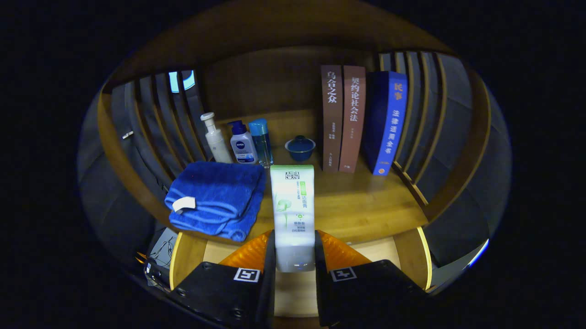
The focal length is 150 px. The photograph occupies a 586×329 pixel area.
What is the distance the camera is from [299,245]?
11.1cm

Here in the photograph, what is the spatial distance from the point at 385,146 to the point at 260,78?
38.0 cm

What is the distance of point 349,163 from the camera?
33.2cm

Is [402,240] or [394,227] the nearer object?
[394,227]

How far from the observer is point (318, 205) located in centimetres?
27.2

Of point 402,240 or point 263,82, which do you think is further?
point 263,82

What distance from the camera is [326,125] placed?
0.278 m

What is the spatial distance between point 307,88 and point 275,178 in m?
0.359

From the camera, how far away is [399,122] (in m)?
0.230

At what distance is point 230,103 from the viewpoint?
38.6 centimetres

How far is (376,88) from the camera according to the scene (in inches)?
9.76

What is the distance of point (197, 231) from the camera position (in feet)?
0.721

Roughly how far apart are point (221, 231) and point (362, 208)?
25.6cm

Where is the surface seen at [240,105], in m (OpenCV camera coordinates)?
(-0.169, -0.226, 0.393)

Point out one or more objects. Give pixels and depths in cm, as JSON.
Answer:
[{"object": "folded blue towel", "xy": [217, 198], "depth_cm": 21.8}]

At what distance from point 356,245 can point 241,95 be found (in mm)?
556

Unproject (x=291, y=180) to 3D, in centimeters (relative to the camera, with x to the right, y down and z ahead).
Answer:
(-0.4, 0.9, 12.5)

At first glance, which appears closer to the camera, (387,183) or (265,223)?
(265,223)
